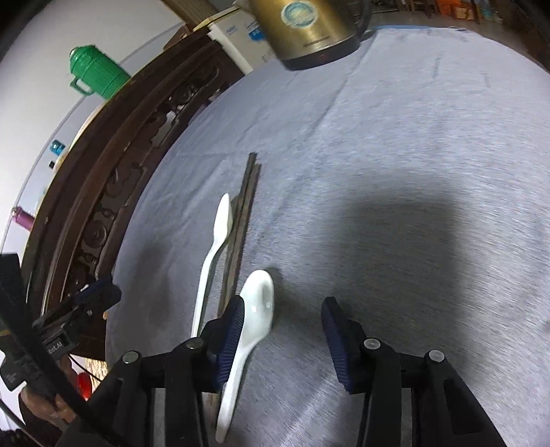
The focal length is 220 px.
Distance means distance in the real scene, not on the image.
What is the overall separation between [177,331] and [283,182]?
17.1 centimetres

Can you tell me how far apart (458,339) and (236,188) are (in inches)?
8.81

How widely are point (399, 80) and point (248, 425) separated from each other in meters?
0.35

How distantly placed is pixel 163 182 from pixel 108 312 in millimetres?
258

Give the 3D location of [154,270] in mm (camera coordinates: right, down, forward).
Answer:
(-153, 57, 248)

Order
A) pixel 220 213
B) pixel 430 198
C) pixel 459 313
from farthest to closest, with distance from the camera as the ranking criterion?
pixel 220 213 > pixel 430 198 > pixel 459 313

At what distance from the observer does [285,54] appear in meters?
0.30

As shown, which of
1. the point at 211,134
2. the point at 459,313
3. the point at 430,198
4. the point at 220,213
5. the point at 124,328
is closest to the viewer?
the point at 459,313

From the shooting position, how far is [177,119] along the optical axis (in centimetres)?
50.2

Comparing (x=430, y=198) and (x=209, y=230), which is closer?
(x=430, y=198)

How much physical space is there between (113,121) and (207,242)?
16.05 inches

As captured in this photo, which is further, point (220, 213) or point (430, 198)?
point (220, 213)

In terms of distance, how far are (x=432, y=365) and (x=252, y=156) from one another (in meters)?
0.23

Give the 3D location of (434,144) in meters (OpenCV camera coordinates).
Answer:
(0.121, -0.064, 0.132)

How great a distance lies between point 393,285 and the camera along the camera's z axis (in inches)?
4.28

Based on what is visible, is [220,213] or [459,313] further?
[220,213]

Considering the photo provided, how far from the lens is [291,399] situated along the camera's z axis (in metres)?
0.10

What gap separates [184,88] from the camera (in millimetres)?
505

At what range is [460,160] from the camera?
114 mm

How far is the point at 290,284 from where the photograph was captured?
0.470ft

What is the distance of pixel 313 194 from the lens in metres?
0.17

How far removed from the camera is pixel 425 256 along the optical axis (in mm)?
105

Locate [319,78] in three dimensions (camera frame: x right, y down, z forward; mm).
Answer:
(61, -207, 263)
